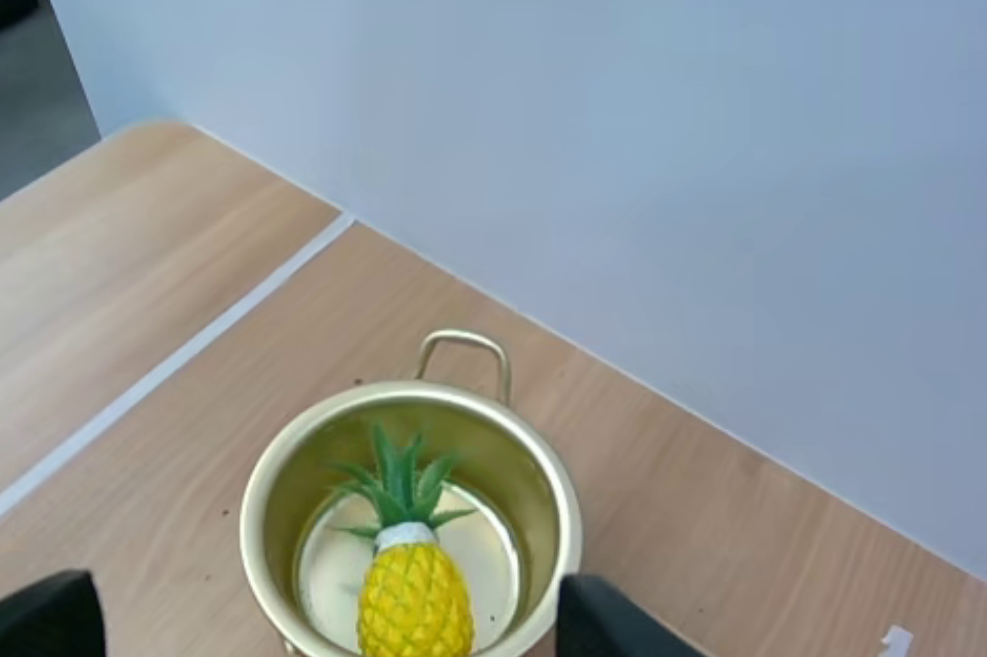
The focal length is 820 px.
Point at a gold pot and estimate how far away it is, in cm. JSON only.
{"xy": [516, 548], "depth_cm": 45.4}
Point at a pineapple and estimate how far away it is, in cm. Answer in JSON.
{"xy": [413, 620], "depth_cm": 38.1}
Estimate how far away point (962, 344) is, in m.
0.380
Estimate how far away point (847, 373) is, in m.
0.433
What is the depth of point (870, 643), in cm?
43.9
